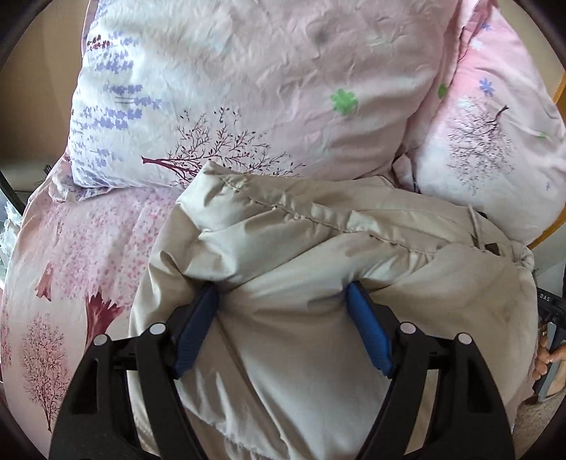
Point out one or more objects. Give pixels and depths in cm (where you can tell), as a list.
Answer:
- puffy beige quilted jacket (318, 255): 10.8 cm
- pink tree-print bedsheet (88, 248)

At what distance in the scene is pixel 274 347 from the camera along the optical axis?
0.322 ft

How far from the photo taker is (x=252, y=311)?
106 millimetres

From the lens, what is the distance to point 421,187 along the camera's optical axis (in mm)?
259

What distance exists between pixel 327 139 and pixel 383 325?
0.15 meters

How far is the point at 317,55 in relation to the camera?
12.4 cm

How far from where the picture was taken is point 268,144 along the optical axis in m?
0.16

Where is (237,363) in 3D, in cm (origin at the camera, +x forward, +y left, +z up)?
(9.5, 2.3, -6.8)

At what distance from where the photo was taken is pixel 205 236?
105mm

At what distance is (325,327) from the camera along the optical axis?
0.10 m

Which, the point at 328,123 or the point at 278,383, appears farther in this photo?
the point at 328,123

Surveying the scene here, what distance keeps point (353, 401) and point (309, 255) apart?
3.25 inches

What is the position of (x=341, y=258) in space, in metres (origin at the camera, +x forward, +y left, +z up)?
(0.106, -0.030, -0.014)

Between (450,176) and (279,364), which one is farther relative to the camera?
(450,176)

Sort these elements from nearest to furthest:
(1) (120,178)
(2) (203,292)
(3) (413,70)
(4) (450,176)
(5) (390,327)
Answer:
1. (5) (390,327)
2. (2) (203,292)
3. (3) (413,70)
4. (1) (120,178)
5. (4) (450,176)

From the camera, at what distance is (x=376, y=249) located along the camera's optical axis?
110 millimetres

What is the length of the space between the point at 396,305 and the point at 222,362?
10.0 centimetres

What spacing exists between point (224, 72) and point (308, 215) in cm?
12.3
